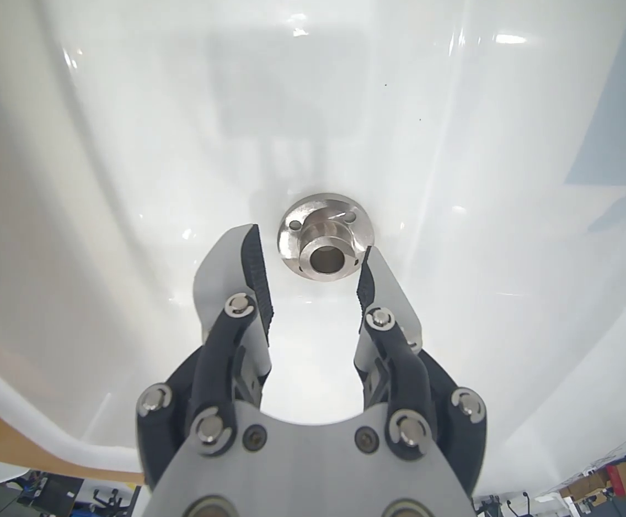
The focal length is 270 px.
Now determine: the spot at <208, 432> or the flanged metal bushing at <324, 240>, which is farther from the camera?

Looks like the flanged metal bushing at <324, 240>.

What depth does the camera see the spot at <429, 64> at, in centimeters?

11.0 cm.

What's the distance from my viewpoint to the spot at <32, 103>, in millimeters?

110 mm from the camera.

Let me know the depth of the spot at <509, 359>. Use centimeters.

I'd estimate 27.2 cm.

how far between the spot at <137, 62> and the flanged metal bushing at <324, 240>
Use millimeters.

Best guess: 114 mm.

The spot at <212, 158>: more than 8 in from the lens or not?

no

